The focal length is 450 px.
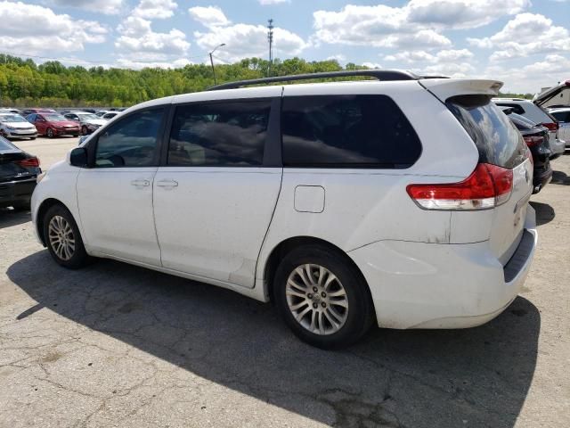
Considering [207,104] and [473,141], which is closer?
[473,141]

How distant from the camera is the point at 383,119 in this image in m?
2.81

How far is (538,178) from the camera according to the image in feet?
21.8

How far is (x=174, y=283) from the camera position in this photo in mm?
4477

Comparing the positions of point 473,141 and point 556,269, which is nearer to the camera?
point 473,141

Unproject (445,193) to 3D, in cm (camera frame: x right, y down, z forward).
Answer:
(91, -12, 254)

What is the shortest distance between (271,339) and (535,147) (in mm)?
5711

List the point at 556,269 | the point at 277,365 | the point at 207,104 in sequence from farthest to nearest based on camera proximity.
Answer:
the point at 556,269
the point at 207,104
the point at 277,365

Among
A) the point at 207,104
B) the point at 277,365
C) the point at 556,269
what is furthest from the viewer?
the point at 556,269

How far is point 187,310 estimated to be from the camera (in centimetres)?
387

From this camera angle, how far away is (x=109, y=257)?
442cm

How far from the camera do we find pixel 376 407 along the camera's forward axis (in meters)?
2.55

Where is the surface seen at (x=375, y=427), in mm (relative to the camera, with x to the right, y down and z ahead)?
(480, 1132, 2395)

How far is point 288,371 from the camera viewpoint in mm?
2934

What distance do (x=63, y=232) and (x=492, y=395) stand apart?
13.9 feet

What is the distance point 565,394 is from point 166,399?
2327 millimetres

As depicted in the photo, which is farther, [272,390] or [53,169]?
[53,169]

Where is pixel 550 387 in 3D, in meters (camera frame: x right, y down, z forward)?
(1.57, 1.02, 2.67)

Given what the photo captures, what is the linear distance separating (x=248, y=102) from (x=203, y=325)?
1.77 m

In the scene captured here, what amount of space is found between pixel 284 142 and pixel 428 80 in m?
1.02

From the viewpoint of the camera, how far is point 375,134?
2816 millimetres

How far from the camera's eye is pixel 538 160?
22.5 ft

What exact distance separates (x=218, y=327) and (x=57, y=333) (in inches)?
48.7
